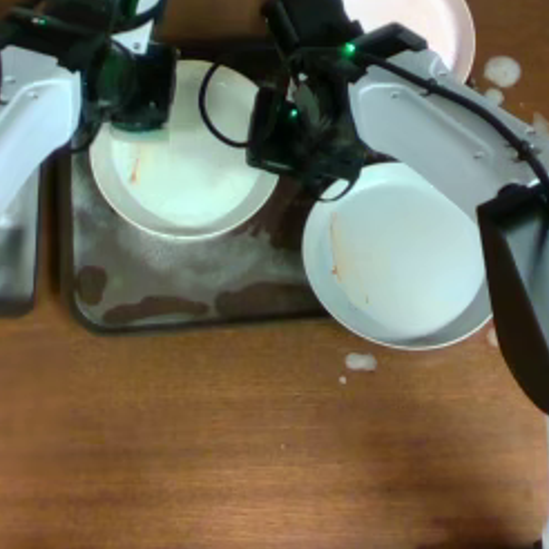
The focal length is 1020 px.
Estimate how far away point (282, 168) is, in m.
0.867
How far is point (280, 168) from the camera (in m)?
0.867
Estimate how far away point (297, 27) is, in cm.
77.7
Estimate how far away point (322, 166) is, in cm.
86.9
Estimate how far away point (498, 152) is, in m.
0.565
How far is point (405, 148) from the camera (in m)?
0.654
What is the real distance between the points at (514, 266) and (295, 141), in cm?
34.6
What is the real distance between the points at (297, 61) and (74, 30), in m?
0.202
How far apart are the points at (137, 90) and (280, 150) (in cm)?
13.5
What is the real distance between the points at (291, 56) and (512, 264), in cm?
32.2
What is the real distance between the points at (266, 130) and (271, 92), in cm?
3.5
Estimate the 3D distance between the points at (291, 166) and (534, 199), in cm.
35.8
